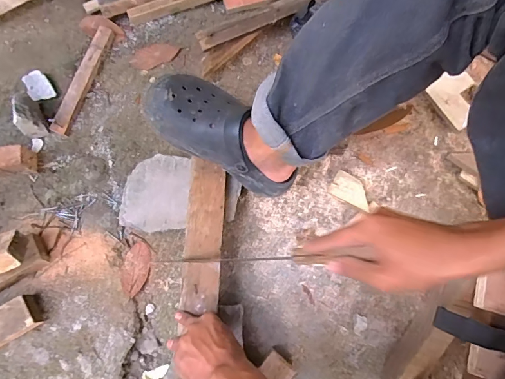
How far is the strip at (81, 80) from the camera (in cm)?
74.0
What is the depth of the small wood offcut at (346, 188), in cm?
69.9
